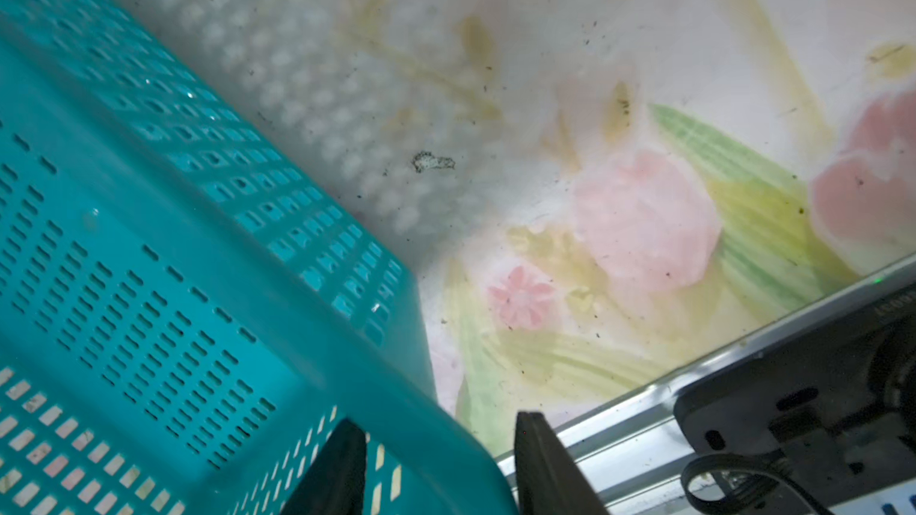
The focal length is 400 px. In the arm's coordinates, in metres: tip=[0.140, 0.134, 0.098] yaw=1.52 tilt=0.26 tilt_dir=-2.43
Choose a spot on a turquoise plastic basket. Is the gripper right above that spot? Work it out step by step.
Turquoise plastic basket: pixel (135, 313)
Where the gripper would land: (475, 270)
Error right in the image ≈ -0.182 m
Error up in the image ≈ -0.038 m
Image right, in the arm's axes = (cos(yaw), sin(yaw)) = (cos(1.52), sin(1.52)) = (0.051, 0.999)
Image up, in the arm's axes = (-sin(yaw), cos(yaw)) = (-0.999, 0.051)
Move = error right · image right + error up · image up = -0.182 · (0.051, 0.999) + (-0.038) · (-0.999, 0.051) = (0.029, -0.184) m
Goal = tip + move = (0.140, 0.134) + (0.029, -0.184) = (0.169, -0.050) m
Distance to move = √(0.029² + (-0.184)²) = 0.186 m
Lined up (within 0.02 m)? 0.186 ≥ 0.02, so no
